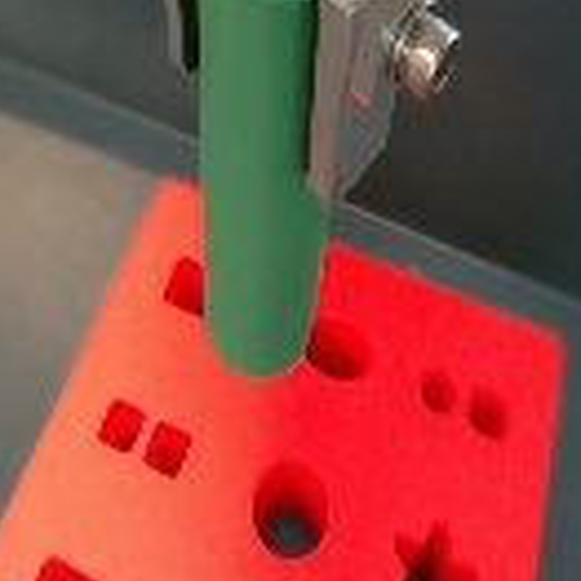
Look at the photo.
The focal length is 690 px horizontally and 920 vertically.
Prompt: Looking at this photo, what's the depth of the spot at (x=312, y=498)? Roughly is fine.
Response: It's 35 centimetres away.

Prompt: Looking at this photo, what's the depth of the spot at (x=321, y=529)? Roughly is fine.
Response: It's 35 centimetres away.

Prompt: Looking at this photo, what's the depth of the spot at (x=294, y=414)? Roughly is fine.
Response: It's 35 centimetres away.

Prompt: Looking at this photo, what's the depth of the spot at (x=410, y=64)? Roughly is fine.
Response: It's 11 centimetres away.

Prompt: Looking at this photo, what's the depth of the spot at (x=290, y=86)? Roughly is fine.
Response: It's 13 centimetres away.

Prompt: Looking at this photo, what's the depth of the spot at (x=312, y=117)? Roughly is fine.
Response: It's 13 centimetres away.

